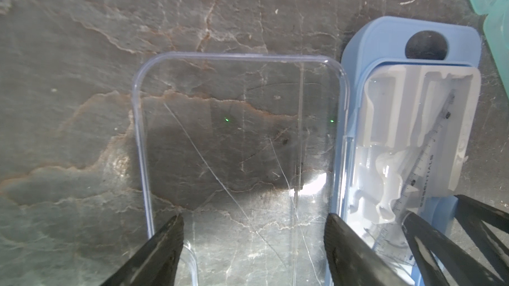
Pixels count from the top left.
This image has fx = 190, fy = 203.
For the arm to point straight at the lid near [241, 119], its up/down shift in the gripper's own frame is 45 mm up.
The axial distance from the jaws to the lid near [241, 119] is 27 mm.
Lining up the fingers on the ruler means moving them 100 mm to the right and 48 mm down.
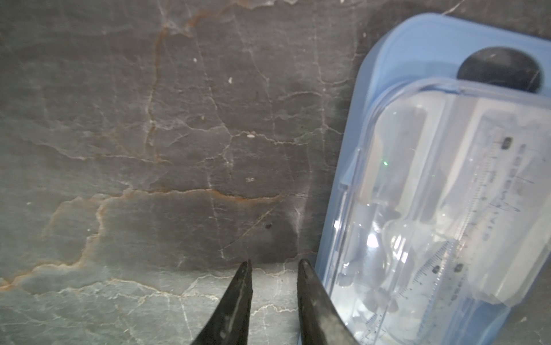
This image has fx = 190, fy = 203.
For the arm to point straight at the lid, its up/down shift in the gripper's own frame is 9 mm up.
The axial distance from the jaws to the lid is 5 mm.
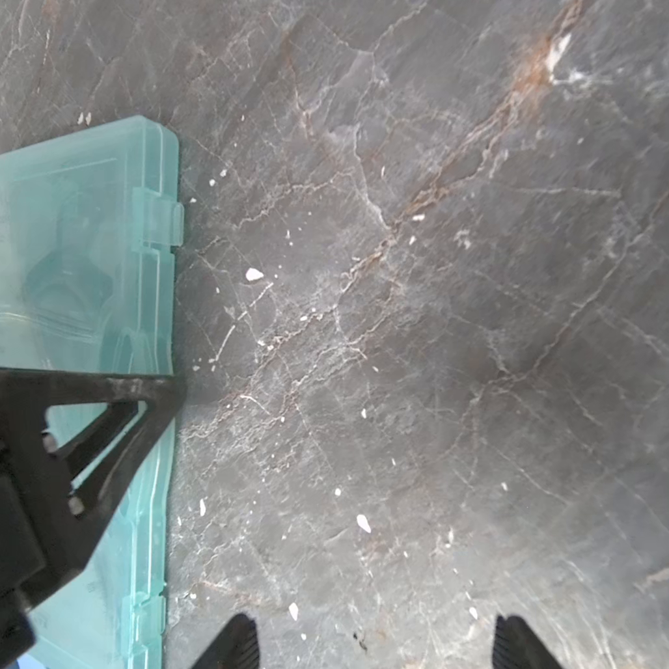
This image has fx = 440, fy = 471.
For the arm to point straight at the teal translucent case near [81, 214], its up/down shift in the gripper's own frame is 61 mm up.
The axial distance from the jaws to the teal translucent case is 167 mm.
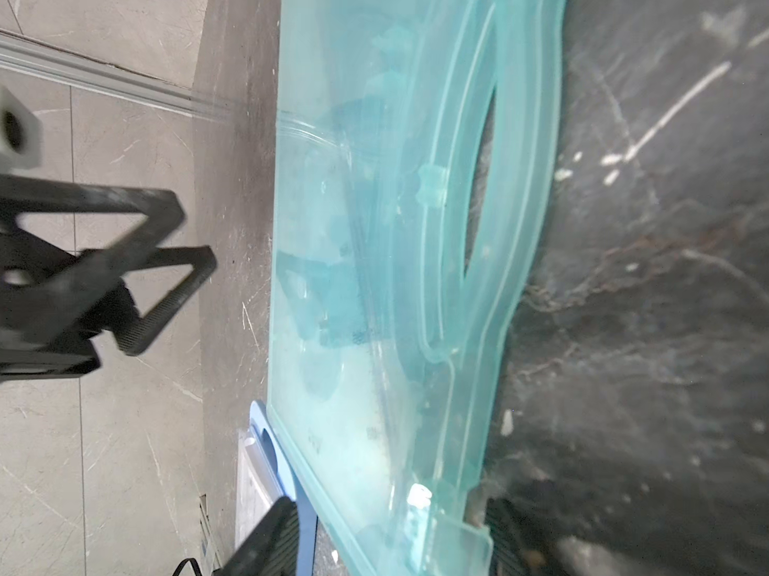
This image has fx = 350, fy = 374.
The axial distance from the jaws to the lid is 30 mm.
